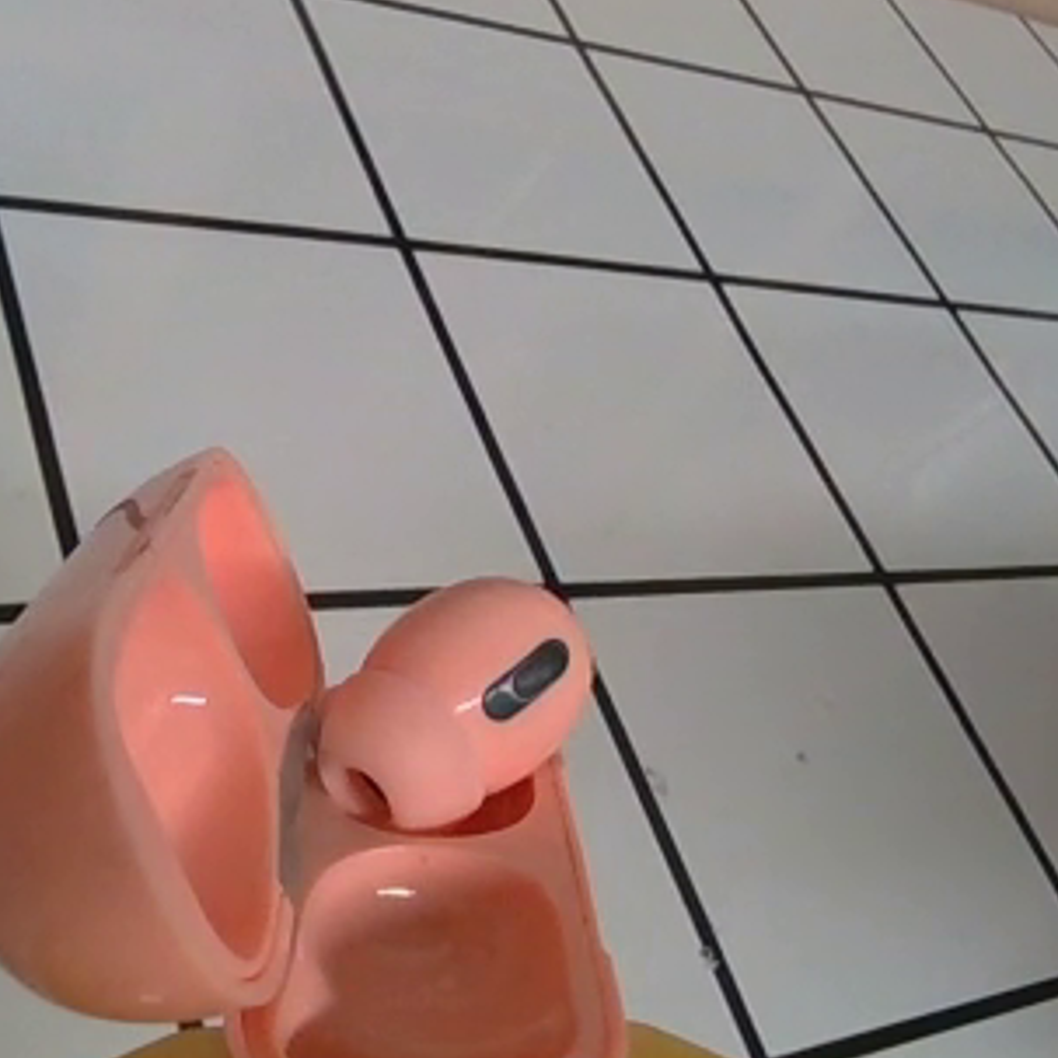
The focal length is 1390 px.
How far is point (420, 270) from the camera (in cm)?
32.8
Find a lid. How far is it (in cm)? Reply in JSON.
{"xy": [120, 755], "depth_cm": 6.3}
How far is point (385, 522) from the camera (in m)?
0.28
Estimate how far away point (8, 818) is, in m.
0.07
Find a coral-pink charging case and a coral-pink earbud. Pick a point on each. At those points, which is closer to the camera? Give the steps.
Coral-pink charging case: at (144, 846), depth ≈ 6.2 cm
Coral-pink earbud: at (469, 689), depth ≈ 9.6 cm
Comparison: 6.2 < 9.6
Closer to the camera: coral-pink charging case
